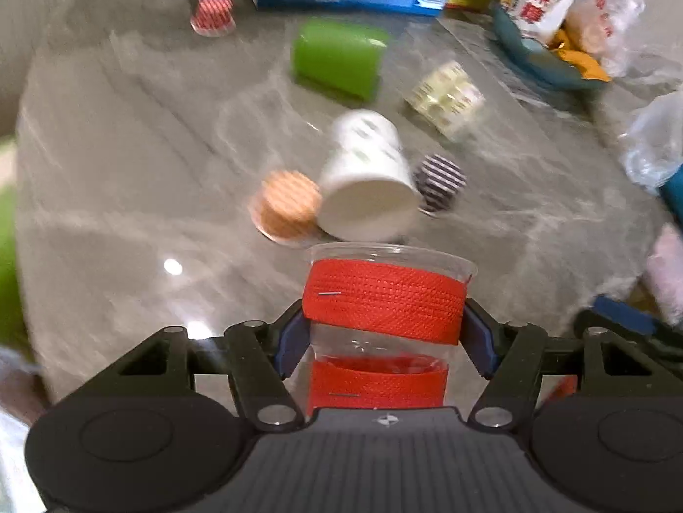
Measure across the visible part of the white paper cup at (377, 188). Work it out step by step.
Real span ≈ 6.0 cm
Edges: (320, 186), (416, 190)
Apparent span = √((416 - 320)² + (190 - 186)²) = 96 px
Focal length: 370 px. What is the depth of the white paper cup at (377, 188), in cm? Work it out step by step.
Depth = focal length × real span / apparent span = 370 × 6.0 / 96 = 23.1 cm
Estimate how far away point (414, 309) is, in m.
0.12
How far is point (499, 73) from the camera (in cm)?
49.8
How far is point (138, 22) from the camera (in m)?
0.30
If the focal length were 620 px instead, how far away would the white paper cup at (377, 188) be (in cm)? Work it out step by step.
Depth = focal length × real span / apparent span = 620 × 6.0 / 96 = 38.8 cm
